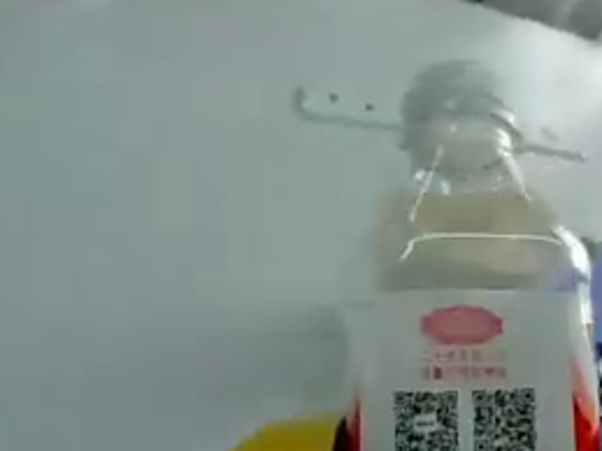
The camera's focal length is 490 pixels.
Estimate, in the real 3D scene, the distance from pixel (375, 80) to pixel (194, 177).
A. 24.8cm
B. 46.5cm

A. 24.8cm

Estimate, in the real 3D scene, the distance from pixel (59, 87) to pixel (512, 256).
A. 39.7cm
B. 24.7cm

A. 39.7cm

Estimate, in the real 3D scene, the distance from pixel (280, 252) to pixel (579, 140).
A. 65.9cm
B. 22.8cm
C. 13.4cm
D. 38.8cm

D. 38.8cm

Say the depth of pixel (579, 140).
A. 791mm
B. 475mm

B. 475mm

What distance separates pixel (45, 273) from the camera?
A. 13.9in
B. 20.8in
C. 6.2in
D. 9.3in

D. 9.3in

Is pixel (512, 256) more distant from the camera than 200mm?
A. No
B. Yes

A. No

